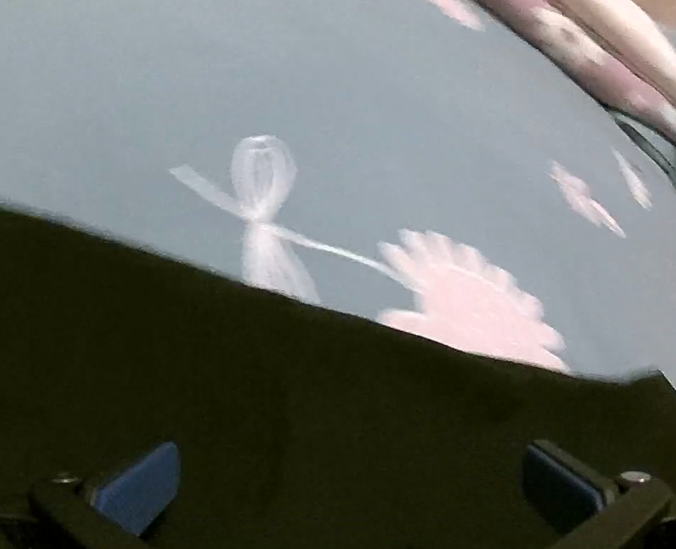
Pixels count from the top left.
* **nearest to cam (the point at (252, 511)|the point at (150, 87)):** point at (252, 511)
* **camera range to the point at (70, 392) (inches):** 5.8
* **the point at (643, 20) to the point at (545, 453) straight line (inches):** 48.6
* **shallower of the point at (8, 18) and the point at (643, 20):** point at (8, 18)
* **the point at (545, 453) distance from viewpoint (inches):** 4.7
